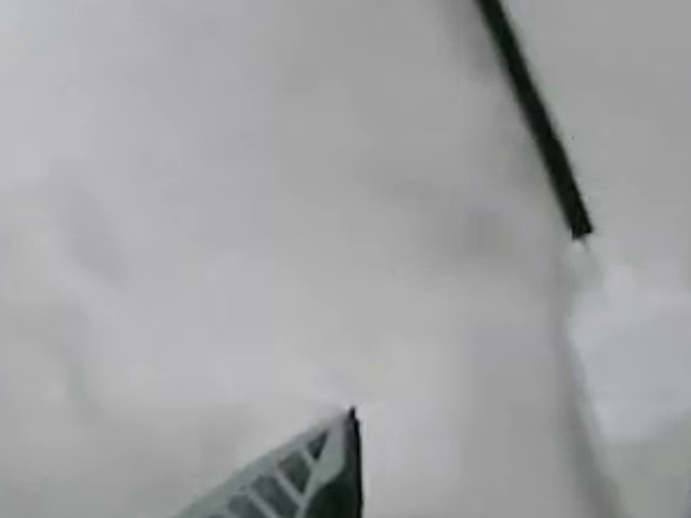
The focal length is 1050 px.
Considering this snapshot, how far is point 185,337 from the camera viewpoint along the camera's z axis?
0.16m

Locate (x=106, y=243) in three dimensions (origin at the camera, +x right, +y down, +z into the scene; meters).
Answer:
(-0.035, -0.002, 0.160)

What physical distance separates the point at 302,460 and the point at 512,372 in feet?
0.15

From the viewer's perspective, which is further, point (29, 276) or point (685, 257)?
point (29, 276)

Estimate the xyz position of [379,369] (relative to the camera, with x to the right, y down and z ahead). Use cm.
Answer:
(0.5, 1.6, 15.4)

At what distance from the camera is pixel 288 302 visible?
156 mm

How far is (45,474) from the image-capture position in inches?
6.62

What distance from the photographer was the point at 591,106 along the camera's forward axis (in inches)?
5.61

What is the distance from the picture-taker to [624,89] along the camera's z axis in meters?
0.14

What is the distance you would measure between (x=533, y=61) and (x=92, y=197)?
2.66 inches

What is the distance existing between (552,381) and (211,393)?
5.1cm

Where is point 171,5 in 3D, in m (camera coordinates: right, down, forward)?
(-0.025, -0.036, 0.152)

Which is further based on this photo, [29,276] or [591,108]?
[29,276]

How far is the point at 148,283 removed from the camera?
0.524 ft

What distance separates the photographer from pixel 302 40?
0.490 feet

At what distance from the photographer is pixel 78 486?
0.17 metres

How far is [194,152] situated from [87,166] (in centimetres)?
1.7

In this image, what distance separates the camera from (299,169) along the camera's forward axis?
0.15 m

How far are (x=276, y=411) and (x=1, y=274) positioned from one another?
0.05m

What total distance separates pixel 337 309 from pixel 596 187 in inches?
1.62
